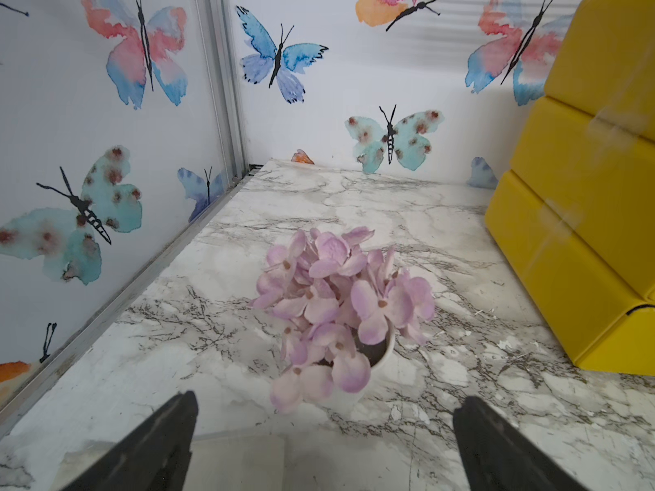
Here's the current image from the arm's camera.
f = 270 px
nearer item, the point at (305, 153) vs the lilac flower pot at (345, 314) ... lilac flower pot at (345, 314)
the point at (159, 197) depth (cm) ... 36.5
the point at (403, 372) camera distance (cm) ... 21.6
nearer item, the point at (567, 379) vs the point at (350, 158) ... point at (567, 379)
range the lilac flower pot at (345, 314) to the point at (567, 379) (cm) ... 21.4
